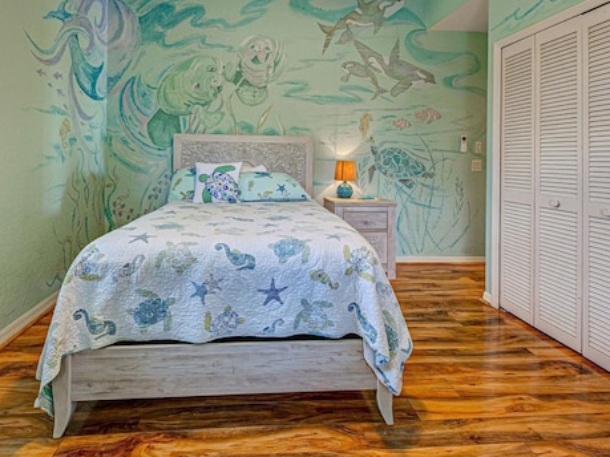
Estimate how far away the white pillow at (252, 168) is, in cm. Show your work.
Edge pixels: (241, 167), (267, 169)
Real size ≈ 23.6 cm
Size in the image = √((267 - 241)² + (169 - 167)²) = 26 px
Focal length ≈ 400 px
Depth = focal length × real size / size in the image = 400 × 23.6 / 26 = 363.1 cm
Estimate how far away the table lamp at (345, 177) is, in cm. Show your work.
Edge pixels: (346, 159), (346, 198)
Real size ≈ 36.1 cm
Size in the image = 198 - 159 = 39 px
Depth = focal length × real size / size in the image = 400 × 36.1 / 39 = 370.3 cm
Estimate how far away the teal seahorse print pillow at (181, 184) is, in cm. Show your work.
Edge pixels: (181, 169), (181, 201)
Real size ≈ 26.8 cm
Size in the image = 201 - 169 = 32 px
Depth = focal length × real size / size in the image = 400 × 26.8 / 32 = 335.0 cm
